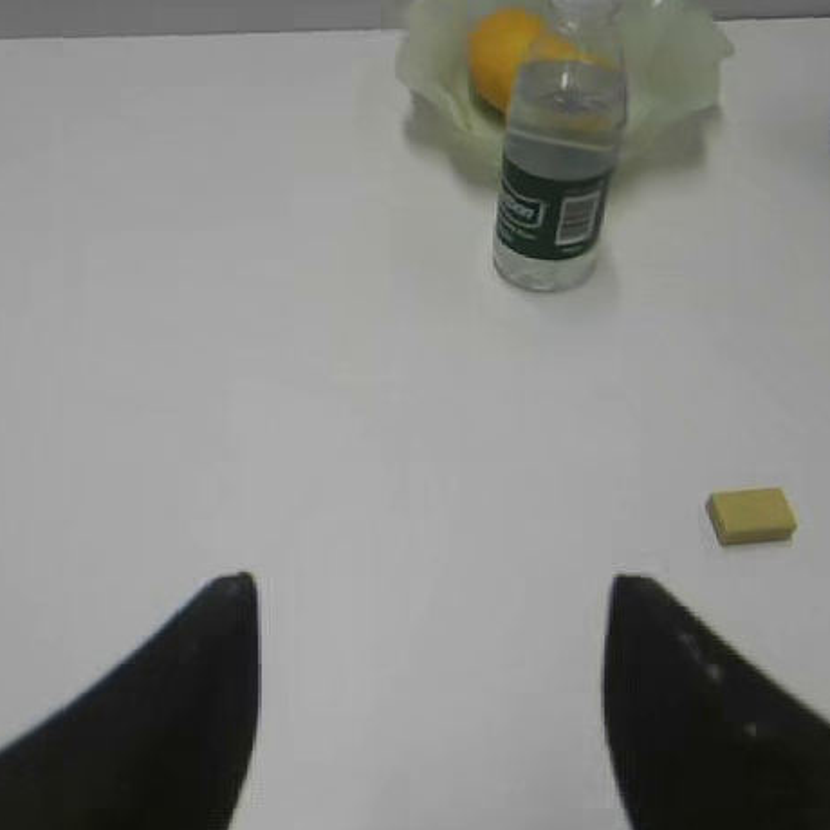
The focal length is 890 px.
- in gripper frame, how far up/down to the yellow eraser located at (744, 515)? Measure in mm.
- Down: 109 mm
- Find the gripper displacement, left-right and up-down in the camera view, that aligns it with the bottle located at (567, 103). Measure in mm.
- Right: 68 mm; up: 57 mm
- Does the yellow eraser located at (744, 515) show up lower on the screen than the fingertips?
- No
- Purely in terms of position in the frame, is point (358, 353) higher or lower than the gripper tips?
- Higher
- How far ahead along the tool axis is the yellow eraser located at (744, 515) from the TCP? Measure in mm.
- 246 mm
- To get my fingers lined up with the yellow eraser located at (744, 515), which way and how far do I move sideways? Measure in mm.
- Right: 141 mm
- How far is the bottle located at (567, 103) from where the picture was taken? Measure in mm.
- 411 mm
